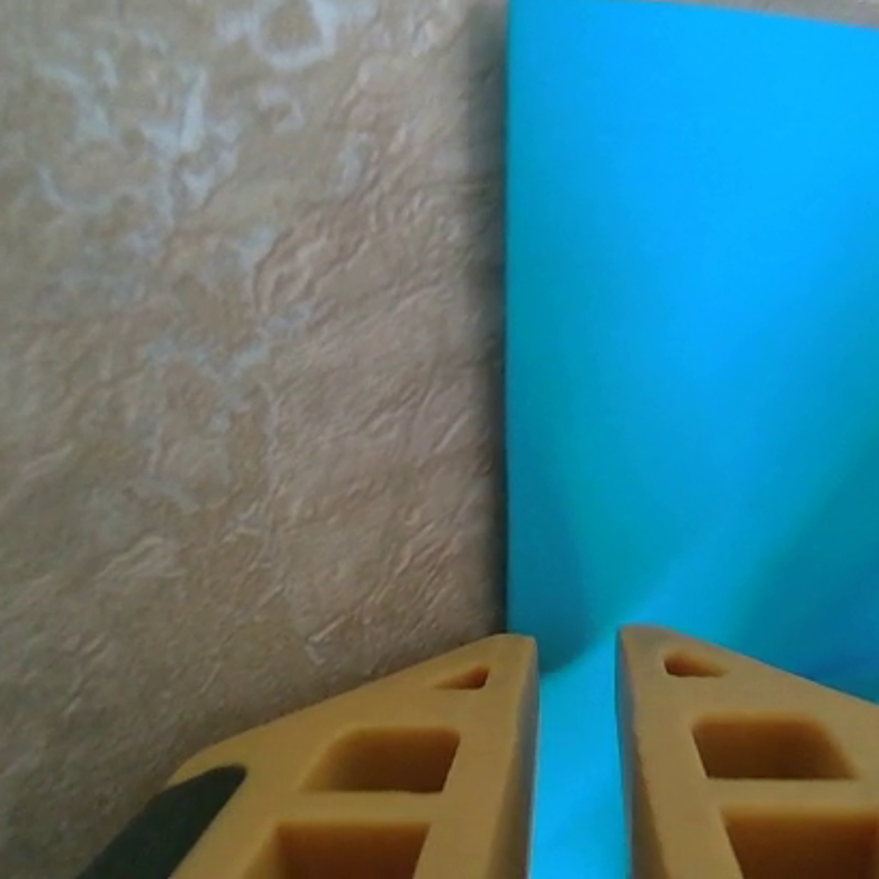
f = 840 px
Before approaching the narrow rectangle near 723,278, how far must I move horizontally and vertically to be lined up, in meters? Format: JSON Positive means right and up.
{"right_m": 0.019, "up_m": 0.035}
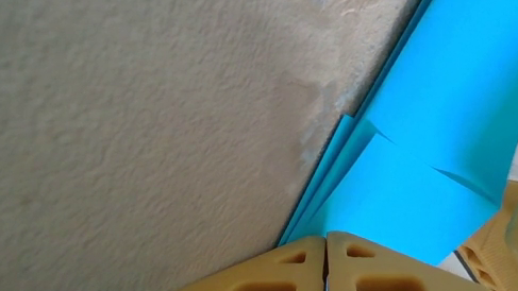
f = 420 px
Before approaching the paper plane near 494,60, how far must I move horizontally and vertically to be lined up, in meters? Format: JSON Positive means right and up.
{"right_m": 0.048, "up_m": 0.031}
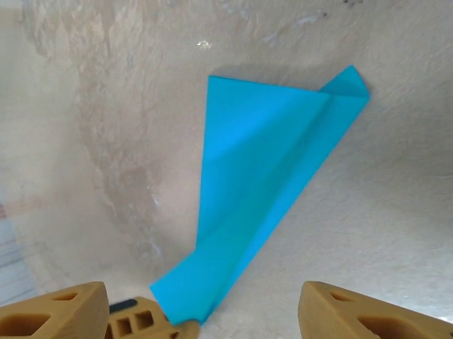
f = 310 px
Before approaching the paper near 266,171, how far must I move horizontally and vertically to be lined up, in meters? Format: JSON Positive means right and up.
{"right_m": 0.030, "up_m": 0.011}
